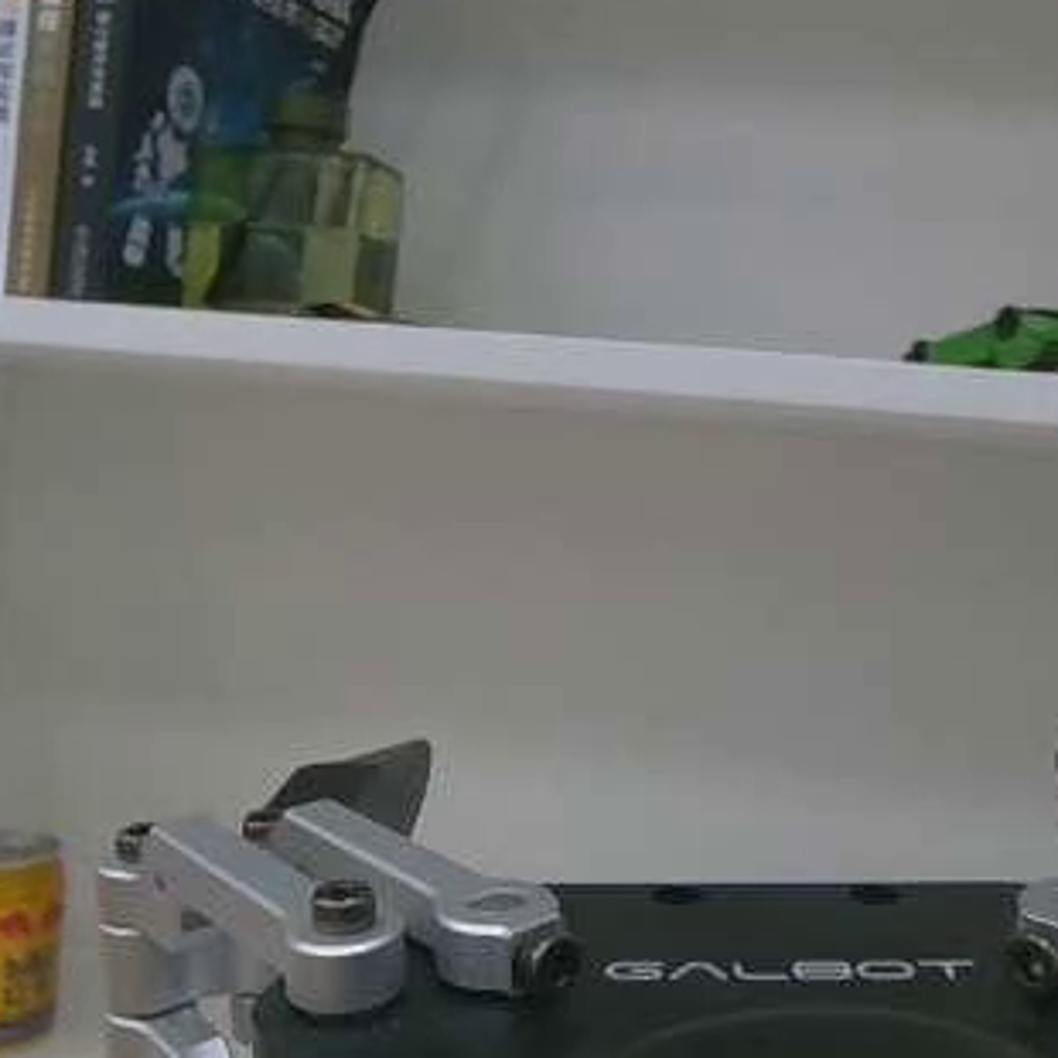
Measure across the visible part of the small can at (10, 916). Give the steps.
Real span ≈ 9.6 cm
Edge pixels: (3, 1042), (16, 831)
Span in the image = √((16 − 3)² + (1042 − 831)²) = 211 px
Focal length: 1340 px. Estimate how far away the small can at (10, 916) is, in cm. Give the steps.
Distance = focal length × real span ÷ span in the image = 1340 × 9.6 ÷ 211 = 61.0 cm
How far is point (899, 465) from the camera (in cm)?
71.1
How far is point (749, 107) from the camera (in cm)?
72.5
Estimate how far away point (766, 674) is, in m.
0.72
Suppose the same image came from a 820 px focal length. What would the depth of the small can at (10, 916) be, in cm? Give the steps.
Distance = focal length × real span ÷ span in the image = 820 × 9.6 ÷ 211 = 37.3 cm
